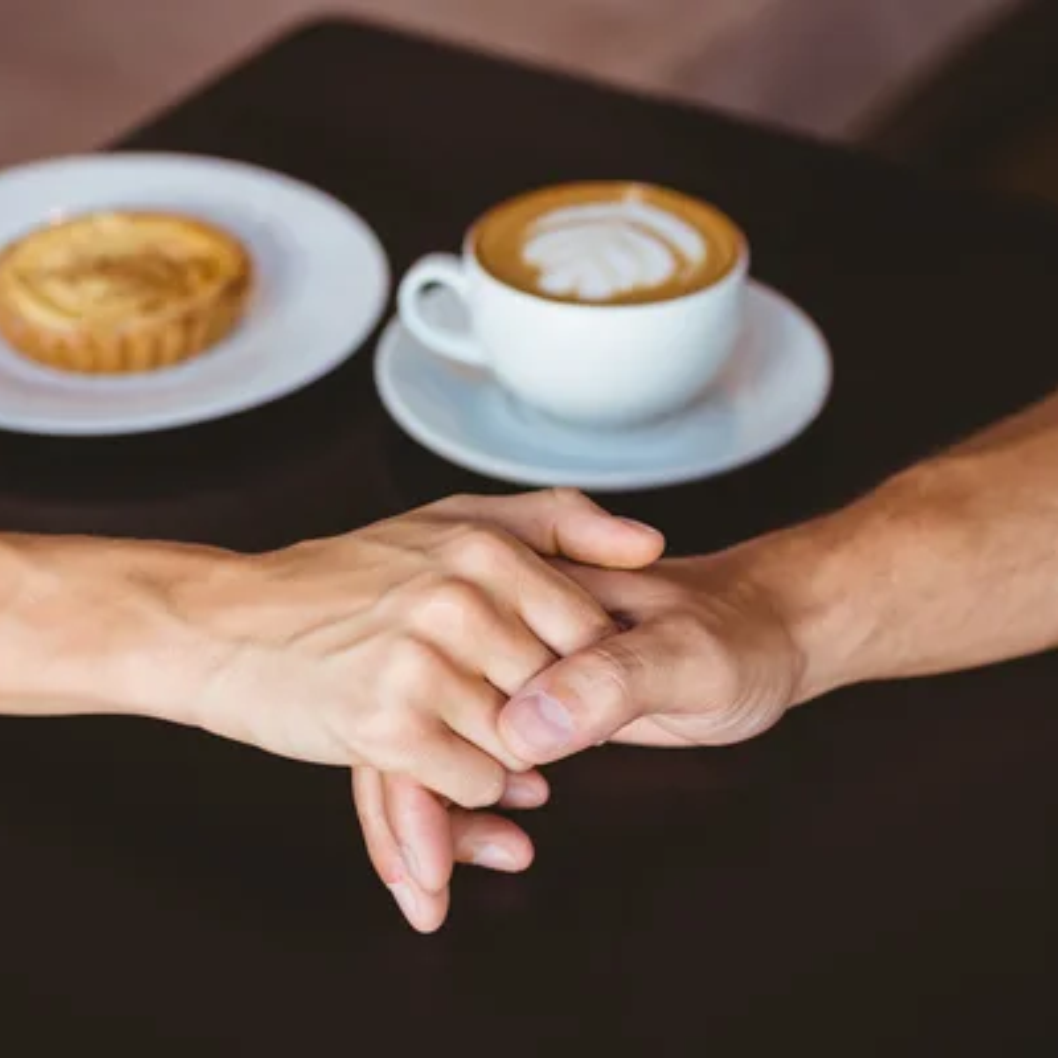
What size is the white coffee cup along its longest edge in inches? Leave out the unit.

4.4

how far away is the golden pastry crust from the camera in this shot
(in inches) Leave out the unit.

41.3

